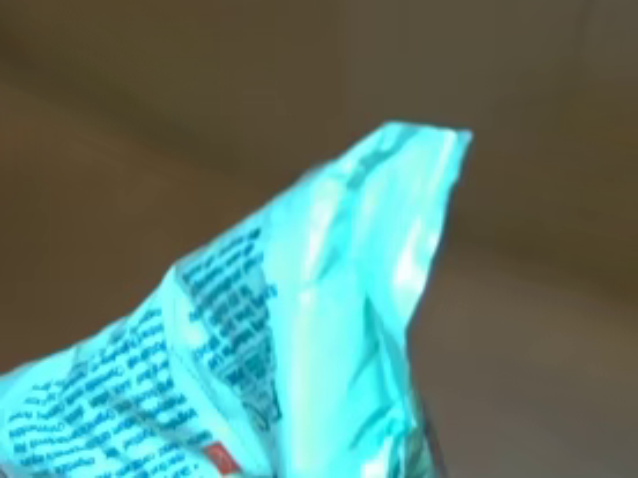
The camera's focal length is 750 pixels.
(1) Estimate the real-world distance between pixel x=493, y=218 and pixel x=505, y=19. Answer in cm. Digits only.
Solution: 16.5
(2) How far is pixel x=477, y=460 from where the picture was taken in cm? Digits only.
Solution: 51.9
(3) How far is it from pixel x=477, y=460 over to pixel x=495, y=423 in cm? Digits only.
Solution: 3.2
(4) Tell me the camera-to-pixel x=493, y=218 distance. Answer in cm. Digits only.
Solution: 53.5
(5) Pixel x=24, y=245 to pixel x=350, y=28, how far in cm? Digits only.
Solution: 36.9
